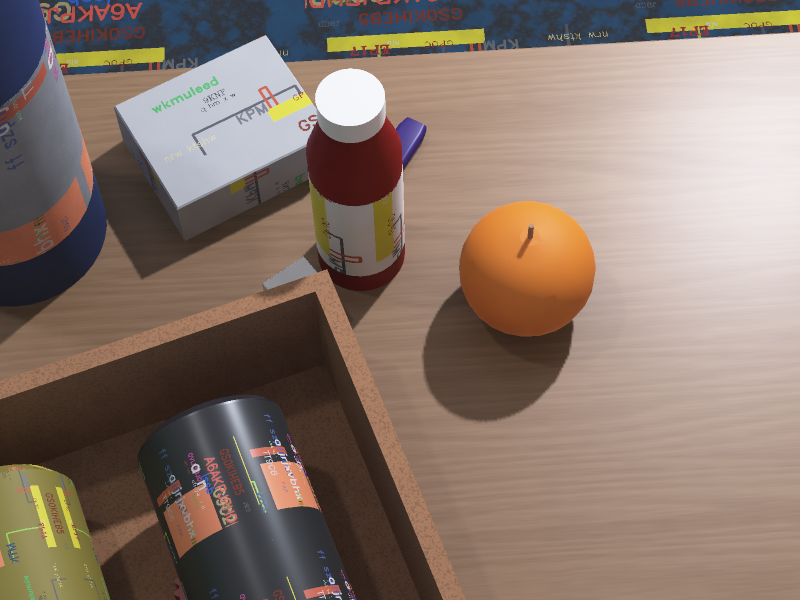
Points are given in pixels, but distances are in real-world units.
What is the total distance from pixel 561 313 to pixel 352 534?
14.0 centimetres

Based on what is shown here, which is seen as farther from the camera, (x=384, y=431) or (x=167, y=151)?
(x=167, y=151)

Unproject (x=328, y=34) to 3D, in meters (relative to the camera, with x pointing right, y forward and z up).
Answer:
(-0.075, 1.788, 0.277)

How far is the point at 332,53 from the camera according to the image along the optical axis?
1.78m

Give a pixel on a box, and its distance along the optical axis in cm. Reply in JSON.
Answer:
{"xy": [221, 136], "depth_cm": 85.0}

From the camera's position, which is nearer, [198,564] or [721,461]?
[198,564]

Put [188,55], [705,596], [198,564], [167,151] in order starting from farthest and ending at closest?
[188,55] > [167,151] > [705,596] > [198,564]

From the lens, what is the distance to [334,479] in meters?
0.79

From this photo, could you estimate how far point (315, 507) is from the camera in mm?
722

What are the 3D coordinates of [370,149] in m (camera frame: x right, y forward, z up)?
(-0.013, 0.748, 0.066)

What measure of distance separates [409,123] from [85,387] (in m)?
0.23

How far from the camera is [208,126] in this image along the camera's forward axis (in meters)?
0.85

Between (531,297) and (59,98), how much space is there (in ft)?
0.75

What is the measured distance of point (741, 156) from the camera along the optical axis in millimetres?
876

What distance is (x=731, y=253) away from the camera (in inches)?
33.43

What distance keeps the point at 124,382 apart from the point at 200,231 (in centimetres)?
12.1

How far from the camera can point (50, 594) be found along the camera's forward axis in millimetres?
696

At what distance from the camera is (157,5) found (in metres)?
1.81
